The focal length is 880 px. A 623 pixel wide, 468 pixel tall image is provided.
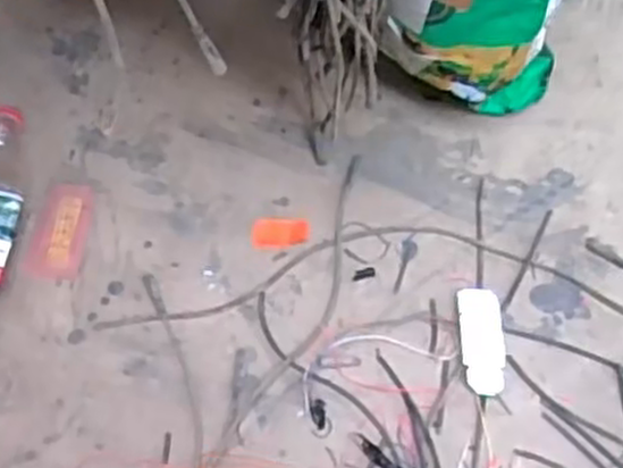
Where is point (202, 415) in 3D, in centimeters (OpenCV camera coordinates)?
(-9.0, 15.0, 72.7)

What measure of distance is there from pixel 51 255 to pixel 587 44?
21.87 inches

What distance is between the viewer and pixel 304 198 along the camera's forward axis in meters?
0.809

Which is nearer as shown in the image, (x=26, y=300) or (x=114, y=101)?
(x=26, y=300)

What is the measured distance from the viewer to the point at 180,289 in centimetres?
76.9

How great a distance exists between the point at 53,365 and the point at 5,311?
6.5cm

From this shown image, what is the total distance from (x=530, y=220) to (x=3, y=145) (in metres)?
0.490

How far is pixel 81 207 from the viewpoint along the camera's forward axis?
31.19 inches

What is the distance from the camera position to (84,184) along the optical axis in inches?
31.65

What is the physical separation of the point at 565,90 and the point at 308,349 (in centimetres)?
36.5

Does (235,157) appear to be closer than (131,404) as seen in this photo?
No

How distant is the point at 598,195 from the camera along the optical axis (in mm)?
823

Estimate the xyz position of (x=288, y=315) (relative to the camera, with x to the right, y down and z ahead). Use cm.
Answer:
(-2.0, 7.0, 76.7)

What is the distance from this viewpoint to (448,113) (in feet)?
2.811

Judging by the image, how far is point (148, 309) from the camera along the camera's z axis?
76.3cm

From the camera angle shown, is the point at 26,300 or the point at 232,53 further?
the point at 232,53

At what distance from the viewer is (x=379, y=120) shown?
2.765ft

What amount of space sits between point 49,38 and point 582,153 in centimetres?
53.0

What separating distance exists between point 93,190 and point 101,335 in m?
0.137

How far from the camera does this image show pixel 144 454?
71.3cm

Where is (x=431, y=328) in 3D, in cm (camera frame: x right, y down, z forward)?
(10.4, 8.2, 76.7)
